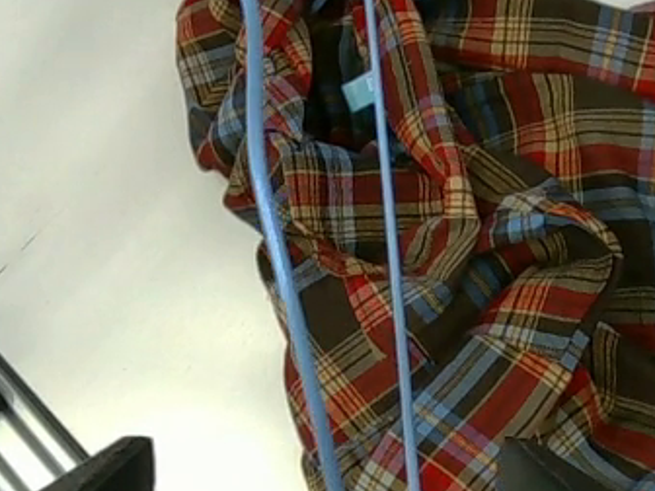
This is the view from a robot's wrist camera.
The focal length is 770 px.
- How far is the spot at (x=158, y=201) located from the orange-red-blue plaid shirt at (x=552, y=240)?
- About 29.2 cm.
- How far is the spot at (x=488, y=412) located from the spot at (x=373, y=234)?
- About 13.0 cm.
- How far is the spot at (x=420, y=345) located from the spot at (x=63, y=447)?
- About 28.5 cm.
- How far is the spot at (x=299, y=451) located from the spot at (x=654, y=357)?
- About 23.4 cm.
